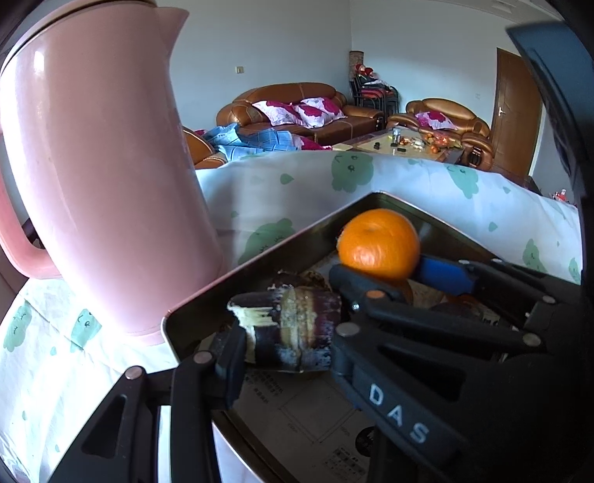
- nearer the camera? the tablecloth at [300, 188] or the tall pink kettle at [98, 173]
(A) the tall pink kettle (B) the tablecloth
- A
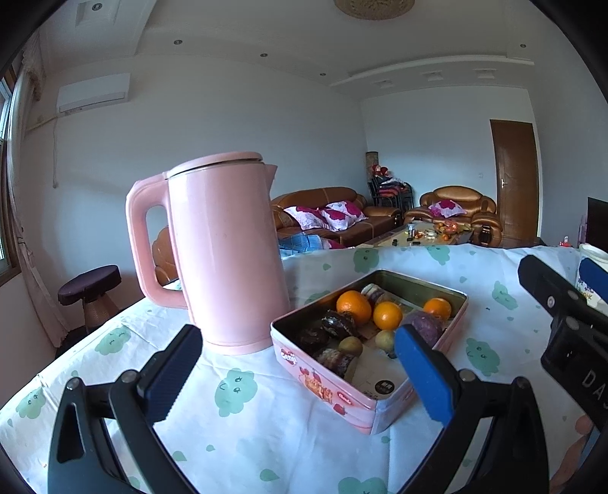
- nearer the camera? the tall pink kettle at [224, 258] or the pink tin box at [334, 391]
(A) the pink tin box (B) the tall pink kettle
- A
